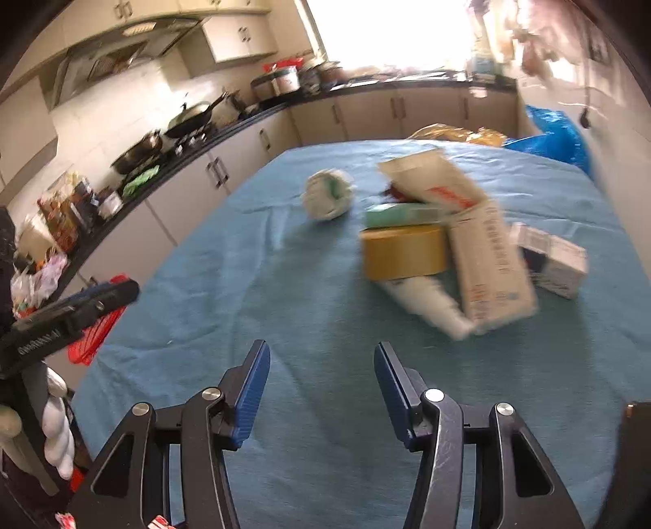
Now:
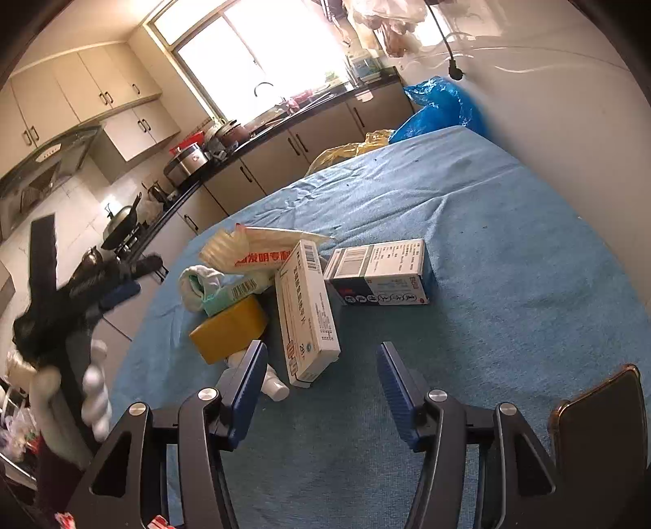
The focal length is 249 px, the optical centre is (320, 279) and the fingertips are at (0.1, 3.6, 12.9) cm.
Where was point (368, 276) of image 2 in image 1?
[551, 257]
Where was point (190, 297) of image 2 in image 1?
[319, 201]
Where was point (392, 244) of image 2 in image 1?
[564, 241]
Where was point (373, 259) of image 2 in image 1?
[553, 245]
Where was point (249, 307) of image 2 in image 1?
[436, 236]
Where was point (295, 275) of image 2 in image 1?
[486, 226]
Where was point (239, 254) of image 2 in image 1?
[438, 181]
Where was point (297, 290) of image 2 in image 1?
[492, 241]
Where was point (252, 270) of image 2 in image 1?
[439, 202]
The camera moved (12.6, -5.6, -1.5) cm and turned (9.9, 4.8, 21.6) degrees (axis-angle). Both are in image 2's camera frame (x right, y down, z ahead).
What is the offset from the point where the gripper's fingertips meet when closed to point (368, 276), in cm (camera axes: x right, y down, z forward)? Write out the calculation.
Match in image 1: (551, 257)
Lens distortion: too large to triangulate
Depth ≈ 17.2 cm
Right of the camera = (x - centre x) × depth / focal length = (368 - 320) × 17.2 / 249 = 3.3 cm
Down from the camera = (y - centre y) × depth / focal length = (276 - 279) × 17.2 / 249 = -0.2 cm
From the fingertips = (right, down, depth) - fingertips = (3.3, -0.2, 17.2) - (0.1, 3.6, 12.9) = (3.2, -3.8, 4.3) cm
Would closing now pinch that exact spot? no
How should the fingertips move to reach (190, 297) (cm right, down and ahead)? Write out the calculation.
Match in image 1: (319, 201)
Lens distortion: too large to triangulate
Depth ≈ 30.1 cm
Right of the camera ≈ -17.5 cm
Down from the camera ≈ 2.4 cm
From the fingertips = (right, down, depth) - fingertips = (-17.5, 2.4, 30.1) - (0.1, 3.6, 12.9) = (-17.6, -1.2, 17.2) cm
Would closing now pinch that exact spot? no
